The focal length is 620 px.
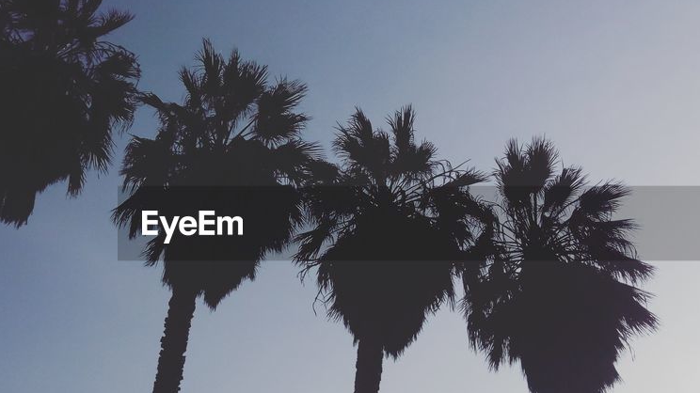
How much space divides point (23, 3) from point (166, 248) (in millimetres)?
6914

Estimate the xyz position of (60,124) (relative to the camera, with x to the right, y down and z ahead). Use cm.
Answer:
(-653, -163, 1355)

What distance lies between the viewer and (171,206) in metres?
14.6

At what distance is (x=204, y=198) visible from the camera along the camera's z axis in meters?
14.6

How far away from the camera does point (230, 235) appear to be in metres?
14.2

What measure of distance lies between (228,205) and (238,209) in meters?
0.27

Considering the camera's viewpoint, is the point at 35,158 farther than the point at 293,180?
No

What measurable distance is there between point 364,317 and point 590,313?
519 cm

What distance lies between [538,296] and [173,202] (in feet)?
29.8

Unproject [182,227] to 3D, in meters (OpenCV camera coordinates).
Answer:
(-3.92, 0.72, 14.20)

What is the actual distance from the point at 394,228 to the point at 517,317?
365cm

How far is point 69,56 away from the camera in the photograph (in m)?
15.0

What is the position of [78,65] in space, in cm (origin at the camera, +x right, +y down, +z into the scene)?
(-667, -323, 1483)

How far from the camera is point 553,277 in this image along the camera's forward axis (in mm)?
15382

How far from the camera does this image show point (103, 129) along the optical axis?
574 inches

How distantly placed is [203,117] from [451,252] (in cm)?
748

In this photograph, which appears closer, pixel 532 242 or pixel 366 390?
pixel 366 390

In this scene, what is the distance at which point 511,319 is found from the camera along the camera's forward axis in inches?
602

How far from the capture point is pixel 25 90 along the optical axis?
13.3 m

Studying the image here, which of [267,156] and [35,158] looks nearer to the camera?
[35,158]

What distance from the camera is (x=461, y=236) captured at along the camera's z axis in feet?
52.2
